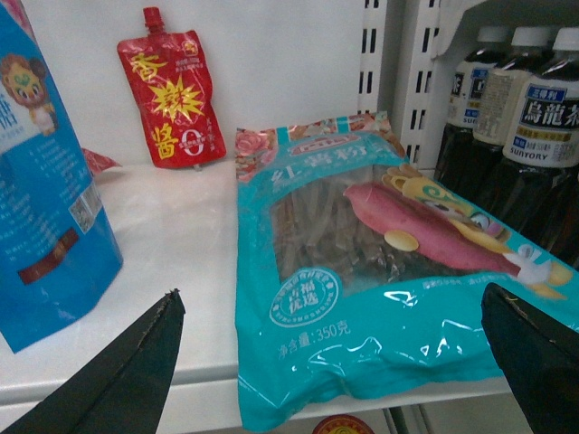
* **viewer distance to the blue bag at (45, 181):** 21cm.
* **viewer distance to the red sauce pouch at (173, 95):** 42cm.
* **pixel (56, 231) range from camera:** 21cm.
* **pixel (341, 264) range from camera:** 22cm.
* **farther from camera (pixel (311, 274) vs pixel (221, 151)):** Pixel (221, 151).
* **pixel (194, 102) z-depth:** 42cm.
* **farther target (pixel (14, 26), pixel (197, 115)):** Pixel (197, 115).
* **range the blue bag at (45, 181) to the red sauce pouch at (173, 95):** 24cm.
